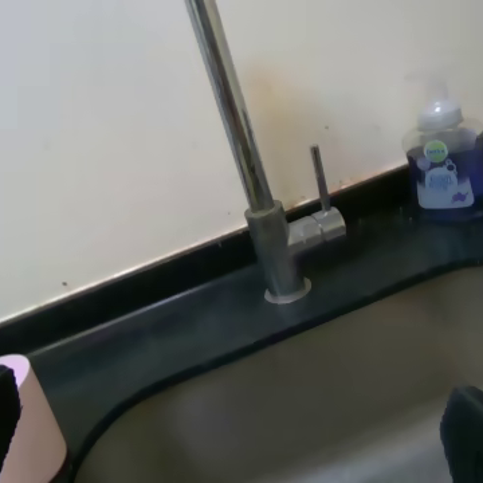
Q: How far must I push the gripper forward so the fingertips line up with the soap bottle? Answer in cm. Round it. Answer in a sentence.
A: The approach depth from the fingertips to the soap bottle is about 39 centimetres.
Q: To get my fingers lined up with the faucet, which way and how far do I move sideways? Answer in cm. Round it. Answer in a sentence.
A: The side offset from the fingertips to the faucet works out to 5 centimetres right.
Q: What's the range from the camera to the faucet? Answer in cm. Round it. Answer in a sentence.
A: Measured from the camera, the faucet is 42 centimetres away.
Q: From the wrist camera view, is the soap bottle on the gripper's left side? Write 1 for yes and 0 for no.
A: 0
